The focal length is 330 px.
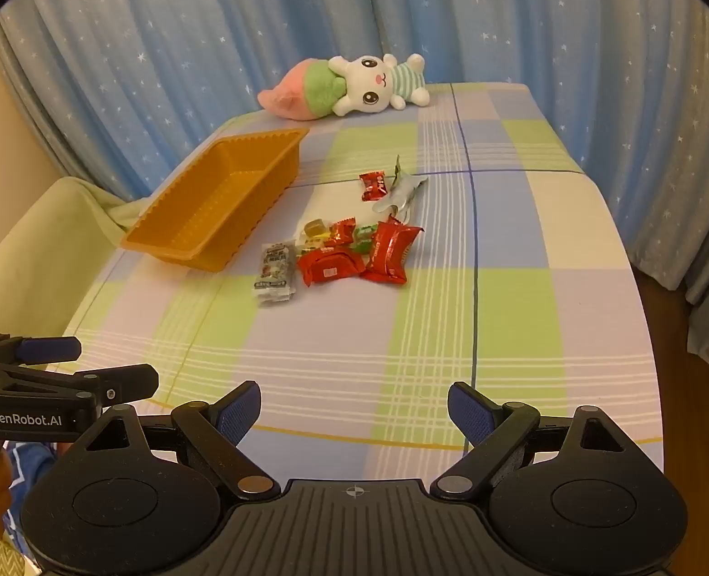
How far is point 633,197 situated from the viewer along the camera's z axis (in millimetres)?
779

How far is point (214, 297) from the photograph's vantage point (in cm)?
38.4

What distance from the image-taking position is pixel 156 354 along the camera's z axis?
0.350 m

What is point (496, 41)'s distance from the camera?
581mm

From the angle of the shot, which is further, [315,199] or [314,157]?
[314,157]

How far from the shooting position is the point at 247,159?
0.545 metres

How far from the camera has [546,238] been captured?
318 millimetres

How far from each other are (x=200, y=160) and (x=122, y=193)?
104.3cm

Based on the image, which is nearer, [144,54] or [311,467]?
[311,467]

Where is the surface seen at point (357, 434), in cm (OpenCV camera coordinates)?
(0.2, 11.2, 24.3)

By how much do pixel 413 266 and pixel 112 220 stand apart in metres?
1.409

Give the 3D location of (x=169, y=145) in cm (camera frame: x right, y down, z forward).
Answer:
(-66.1, -52.1, 101.8)

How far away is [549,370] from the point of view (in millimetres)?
234

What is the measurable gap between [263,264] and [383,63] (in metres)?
0.476

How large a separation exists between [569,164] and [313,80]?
1.568ft

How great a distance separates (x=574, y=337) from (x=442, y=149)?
339 mm

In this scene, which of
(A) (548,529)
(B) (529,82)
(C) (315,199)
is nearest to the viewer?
(A) (548,529)

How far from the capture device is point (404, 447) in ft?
0.751

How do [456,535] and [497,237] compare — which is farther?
[497,237]

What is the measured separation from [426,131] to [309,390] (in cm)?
44.7

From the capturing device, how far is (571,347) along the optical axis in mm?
239

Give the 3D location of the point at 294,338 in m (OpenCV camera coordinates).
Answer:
(-0.057, 0.047, 0.318)

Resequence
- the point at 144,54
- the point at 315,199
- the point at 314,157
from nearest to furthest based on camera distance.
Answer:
1. the point at 315,199
2. the point at 314,157
3. the point at 144,54
